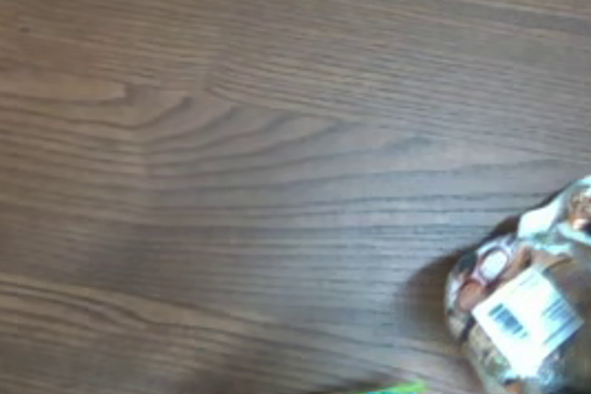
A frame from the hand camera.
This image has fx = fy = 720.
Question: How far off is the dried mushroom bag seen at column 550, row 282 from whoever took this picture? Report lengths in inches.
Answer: 15.1 inches.

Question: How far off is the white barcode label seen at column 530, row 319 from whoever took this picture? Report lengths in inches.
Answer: 14.8 inches.

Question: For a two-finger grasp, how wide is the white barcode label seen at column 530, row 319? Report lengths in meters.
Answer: 0.044 meters.

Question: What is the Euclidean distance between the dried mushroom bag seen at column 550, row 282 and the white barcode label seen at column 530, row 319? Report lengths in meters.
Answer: 0.023 meters.

